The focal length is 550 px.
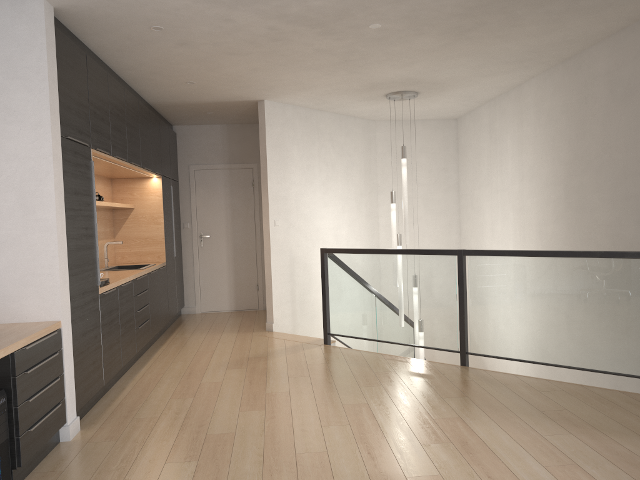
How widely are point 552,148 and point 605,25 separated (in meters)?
1.47

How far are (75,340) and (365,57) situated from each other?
3.24 metres

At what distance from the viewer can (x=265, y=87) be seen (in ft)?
19.1

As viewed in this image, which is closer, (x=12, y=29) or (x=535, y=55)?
(x=12, y=29)

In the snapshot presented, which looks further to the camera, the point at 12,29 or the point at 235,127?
the point at 235,127

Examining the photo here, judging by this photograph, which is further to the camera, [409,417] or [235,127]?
[235,127]

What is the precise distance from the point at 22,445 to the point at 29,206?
4.53 ft

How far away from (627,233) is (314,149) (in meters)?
3.84

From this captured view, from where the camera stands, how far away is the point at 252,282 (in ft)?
26.4

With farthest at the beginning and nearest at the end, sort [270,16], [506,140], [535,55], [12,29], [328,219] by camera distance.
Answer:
[328,219]
[506,140]
[535,55]
[270,16]
[12,29]

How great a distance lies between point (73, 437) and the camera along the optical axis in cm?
347

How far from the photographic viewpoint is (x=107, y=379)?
4.27m

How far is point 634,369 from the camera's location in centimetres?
393

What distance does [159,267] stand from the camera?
6336 mm

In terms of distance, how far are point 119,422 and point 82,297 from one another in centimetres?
88

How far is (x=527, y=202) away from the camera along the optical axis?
6069 mm

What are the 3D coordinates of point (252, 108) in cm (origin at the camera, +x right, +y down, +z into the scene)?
(-84, -163, 687)

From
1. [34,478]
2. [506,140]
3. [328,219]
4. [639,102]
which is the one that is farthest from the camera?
[328,219]

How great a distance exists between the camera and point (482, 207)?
7378mm

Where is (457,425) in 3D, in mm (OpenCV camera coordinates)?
(854, 1153, 3436)

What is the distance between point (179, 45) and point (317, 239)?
3.35 m

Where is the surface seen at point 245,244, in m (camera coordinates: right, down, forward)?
(-1.07, 0.07, 8.03)

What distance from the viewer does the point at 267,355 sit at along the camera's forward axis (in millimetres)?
5368
